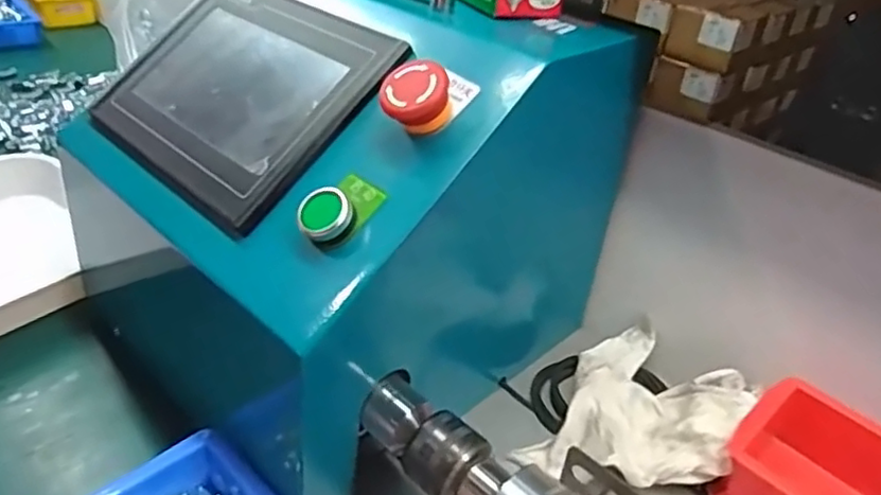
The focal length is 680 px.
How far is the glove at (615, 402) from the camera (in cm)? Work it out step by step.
Edge pixels: (573, 386), (729, 470)
Real size ≈ 12.3 cm
Size in the image = √((729 − 573)² + (470 − 386)²) = 177 px
Distance from the camera = focal length × real size ÷ size in the image = 680 × 12.3 ÷ 177 = 47.3 cm
